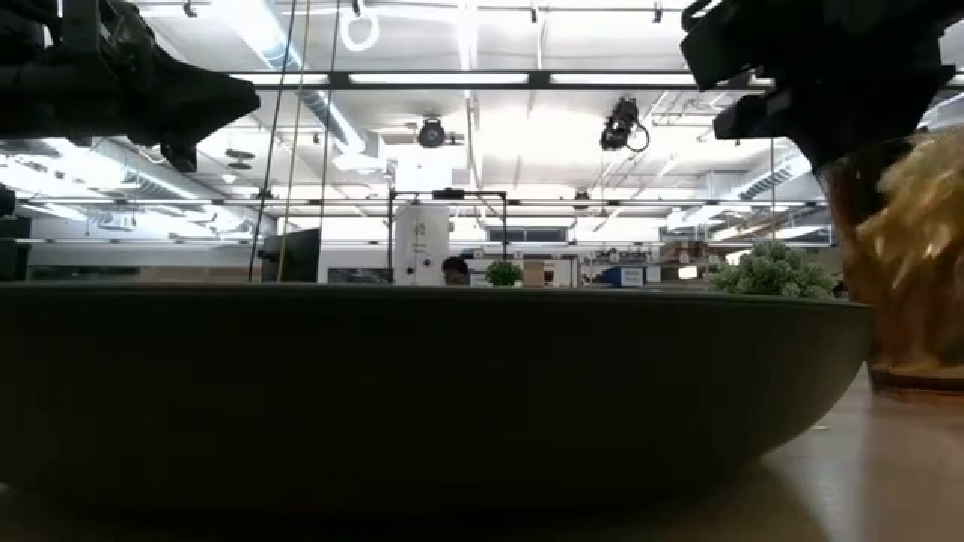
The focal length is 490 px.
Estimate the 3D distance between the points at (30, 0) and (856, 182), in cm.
59.8
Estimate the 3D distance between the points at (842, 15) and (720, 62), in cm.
6.0
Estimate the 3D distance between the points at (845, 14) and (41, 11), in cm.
57.2
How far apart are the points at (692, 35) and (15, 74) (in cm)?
47.1
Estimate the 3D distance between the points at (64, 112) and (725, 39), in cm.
46.1
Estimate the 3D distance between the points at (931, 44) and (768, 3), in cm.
8.7
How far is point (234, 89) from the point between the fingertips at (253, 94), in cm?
2.1
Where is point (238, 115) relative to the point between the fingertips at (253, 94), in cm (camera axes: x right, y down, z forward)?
-1.7, 1.6, 0.8
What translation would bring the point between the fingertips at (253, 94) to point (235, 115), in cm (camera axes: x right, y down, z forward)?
-1.8, 1.7, 0.5
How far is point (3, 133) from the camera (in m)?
0.378
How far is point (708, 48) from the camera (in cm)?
27.2
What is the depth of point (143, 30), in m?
0.428
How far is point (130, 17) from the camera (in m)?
0.406
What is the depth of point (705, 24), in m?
0.266
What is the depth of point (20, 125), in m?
0.374
